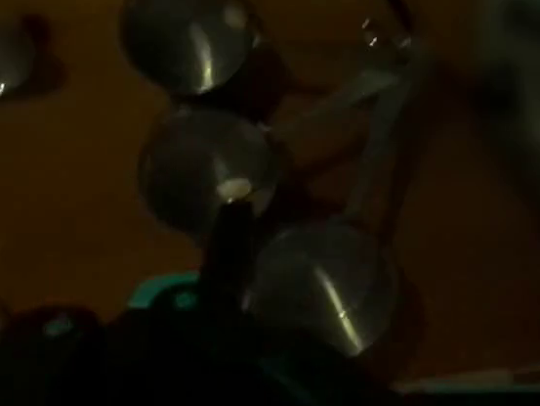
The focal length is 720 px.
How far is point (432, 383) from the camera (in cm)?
46.8
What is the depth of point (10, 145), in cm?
37.9
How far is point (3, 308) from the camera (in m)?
0.41
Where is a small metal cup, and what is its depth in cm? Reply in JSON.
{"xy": [208, 163], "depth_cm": 38.5}
